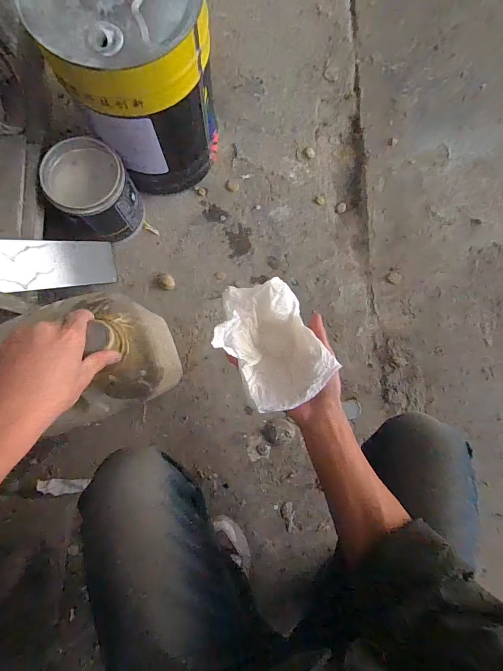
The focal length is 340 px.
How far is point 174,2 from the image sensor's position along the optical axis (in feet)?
1.592

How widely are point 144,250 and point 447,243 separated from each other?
0.720 m

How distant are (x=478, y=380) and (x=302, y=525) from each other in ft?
1.677

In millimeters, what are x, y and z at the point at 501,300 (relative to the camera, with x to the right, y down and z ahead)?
(586, -81, 791)

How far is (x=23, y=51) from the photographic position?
2.105 ft

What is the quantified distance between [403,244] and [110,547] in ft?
2.662

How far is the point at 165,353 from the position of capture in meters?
0.560

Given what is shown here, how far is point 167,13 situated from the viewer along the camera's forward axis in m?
0.484

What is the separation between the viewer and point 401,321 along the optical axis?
790 mm

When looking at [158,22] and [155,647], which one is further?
[158,22]

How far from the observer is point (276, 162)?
0.816 metres

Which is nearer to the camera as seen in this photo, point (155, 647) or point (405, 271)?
point (155, 647)

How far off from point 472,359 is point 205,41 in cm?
81.0

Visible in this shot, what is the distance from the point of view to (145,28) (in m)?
0.482

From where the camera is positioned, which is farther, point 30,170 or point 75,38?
point 30,170

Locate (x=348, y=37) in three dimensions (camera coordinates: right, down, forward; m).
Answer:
(0.249, -0.770, 0.872)

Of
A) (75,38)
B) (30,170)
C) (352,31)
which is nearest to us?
(75,38)

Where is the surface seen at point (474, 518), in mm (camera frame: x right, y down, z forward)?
(305, 249, 461)

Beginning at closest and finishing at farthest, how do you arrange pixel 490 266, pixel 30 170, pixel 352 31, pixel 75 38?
pixel 75 38 < pixel 30 170 < pixel 490 266 < pixel 352 31

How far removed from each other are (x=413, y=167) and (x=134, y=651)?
1.029m

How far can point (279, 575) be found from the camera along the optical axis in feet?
2.265

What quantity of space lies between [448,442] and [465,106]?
0.841 meters

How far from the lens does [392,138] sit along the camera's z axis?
33.07 inches
